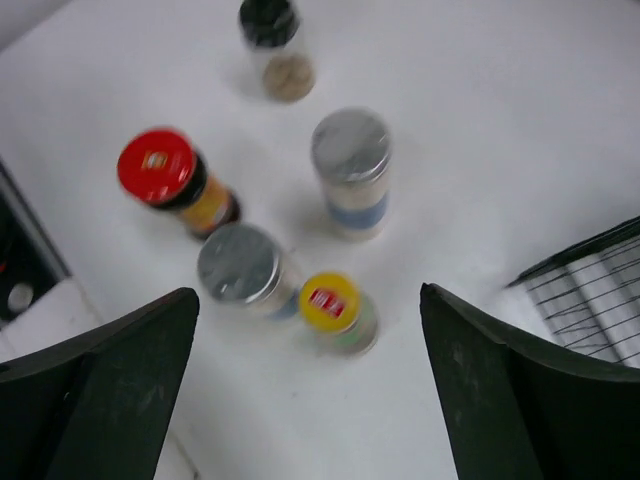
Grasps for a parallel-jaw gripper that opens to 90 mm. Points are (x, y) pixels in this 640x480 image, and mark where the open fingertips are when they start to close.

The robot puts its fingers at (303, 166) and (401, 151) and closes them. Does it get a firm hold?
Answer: Yes

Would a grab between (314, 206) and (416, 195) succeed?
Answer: No

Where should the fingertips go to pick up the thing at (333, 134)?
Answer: [[302, 169], [403, 155]]

